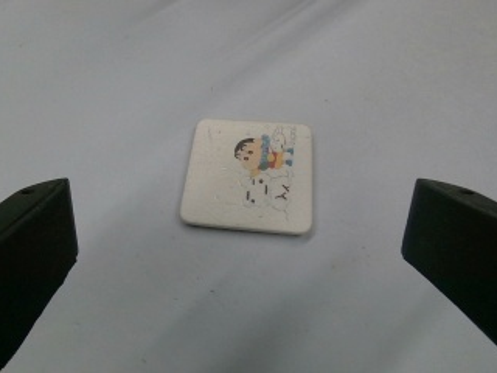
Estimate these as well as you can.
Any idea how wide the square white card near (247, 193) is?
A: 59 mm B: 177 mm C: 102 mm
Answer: A
